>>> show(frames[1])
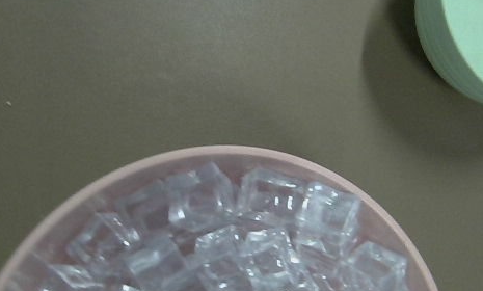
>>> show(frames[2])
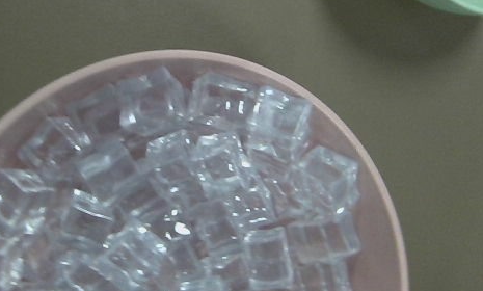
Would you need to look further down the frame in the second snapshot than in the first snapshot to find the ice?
No
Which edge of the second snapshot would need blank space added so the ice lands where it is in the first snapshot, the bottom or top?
Top
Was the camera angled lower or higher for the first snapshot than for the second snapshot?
Higher
